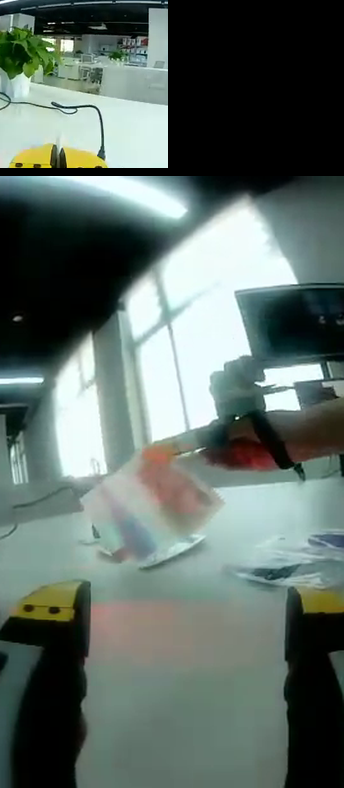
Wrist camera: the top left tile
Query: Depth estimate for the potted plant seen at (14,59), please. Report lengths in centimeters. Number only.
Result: 66.8
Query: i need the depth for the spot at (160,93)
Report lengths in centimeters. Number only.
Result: 88.0
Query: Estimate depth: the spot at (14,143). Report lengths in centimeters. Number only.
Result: 37.8
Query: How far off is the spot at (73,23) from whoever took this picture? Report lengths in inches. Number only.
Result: 189.6
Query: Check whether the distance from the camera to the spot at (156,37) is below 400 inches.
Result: Yes.
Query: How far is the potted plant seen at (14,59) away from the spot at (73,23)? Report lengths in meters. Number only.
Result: 4.446
